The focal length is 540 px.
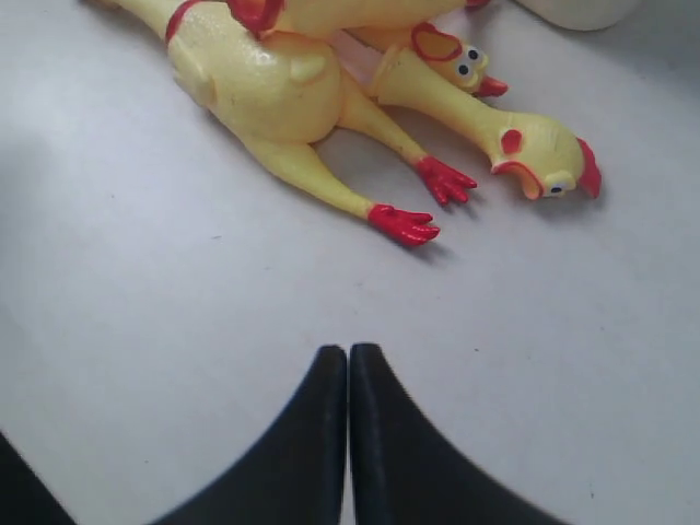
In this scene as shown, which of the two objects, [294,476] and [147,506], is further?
[147,506]

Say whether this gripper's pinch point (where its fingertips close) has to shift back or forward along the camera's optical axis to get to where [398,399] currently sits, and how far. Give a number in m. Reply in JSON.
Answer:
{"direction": "back", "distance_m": 0.029}

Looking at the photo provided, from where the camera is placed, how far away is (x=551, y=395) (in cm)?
31.8

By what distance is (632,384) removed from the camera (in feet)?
1.051

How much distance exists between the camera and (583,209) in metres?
0.366

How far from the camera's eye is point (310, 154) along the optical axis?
356mm

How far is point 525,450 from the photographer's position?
30.6cm

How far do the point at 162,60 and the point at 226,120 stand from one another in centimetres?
11.0

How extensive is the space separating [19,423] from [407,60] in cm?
32.2

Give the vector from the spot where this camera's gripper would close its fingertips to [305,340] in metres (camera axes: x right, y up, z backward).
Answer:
(-0.026, -0.030, -0.210)

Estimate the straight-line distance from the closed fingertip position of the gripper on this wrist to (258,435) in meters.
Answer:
0.211

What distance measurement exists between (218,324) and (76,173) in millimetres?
152

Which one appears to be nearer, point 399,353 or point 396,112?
point 399,353

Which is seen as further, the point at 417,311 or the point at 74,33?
the point at 74,33

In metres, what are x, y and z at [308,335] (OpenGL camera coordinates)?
(-0.024, -0.059, -0.331)

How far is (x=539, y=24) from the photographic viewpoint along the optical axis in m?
0.433

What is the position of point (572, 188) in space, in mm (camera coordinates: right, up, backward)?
(146, 33, -353)

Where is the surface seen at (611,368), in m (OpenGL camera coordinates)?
(0.157, -0.077, -0.324)

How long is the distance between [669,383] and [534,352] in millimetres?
79

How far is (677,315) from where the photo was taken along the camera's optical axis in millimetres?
337

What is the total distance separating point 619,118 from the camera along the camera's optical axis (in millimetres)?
396

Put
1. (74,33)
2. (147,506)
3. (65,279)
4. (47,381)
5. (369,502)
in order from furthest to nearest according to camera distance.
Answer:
(74,33) → (65,279) → (47,381) → (147,506) → (369,502)

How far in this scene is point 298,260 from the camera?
35.1cm

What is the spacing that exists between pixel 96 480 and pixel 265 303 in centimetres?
13.3

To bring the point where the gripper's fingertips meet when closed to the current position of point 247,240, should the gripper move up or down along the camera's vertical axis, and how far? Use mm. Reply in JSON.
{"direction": "up", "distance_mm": 32}

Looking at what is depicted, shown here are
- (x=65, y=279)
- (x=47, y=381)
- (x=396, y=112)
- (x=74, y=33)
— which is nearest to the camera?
(x=47, y=381)
